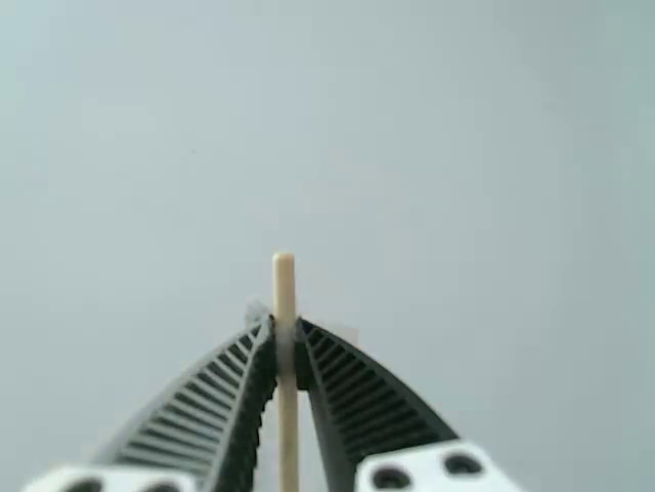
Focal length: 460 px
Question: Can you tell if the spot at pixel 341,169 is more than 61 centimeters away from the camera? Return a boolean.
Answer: false

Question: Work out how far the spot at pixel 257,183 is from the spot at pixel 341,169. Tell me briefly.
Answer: Just about 8.7 centimeters.

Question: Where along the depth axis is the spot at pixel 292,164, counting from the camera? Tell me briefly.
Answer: Roughly 47.3 centimeters.

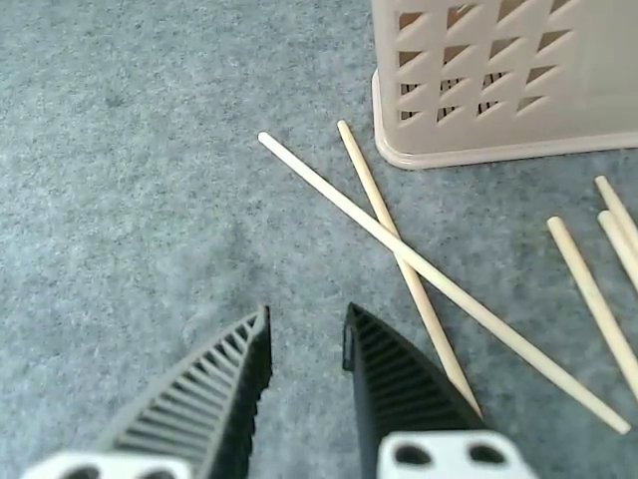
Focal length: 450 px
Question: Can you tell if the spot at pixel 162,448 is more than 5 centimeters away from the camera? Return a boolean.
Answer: true

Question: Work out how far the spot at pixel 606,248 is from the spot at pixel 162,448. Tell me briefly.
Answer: Just about 17.3 centimeters.

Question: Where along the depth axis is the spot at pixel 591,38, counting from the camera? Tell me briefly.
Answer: Roughly 14.4 centimeters.

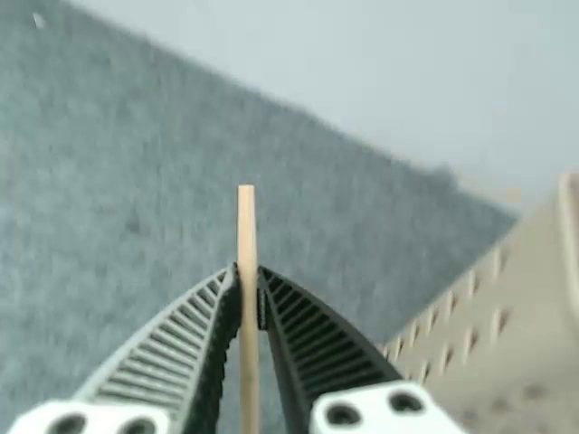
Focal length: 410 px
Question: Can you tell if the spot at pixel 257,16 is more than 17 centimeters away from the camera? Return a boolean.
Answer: true

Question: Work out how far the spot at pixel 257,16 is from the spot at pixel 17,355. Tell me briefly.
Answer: Just about 29.4 centimeters.

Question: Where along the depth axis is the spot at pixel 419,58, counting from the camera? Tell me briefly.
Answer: Roughly 32.5 centimeters.

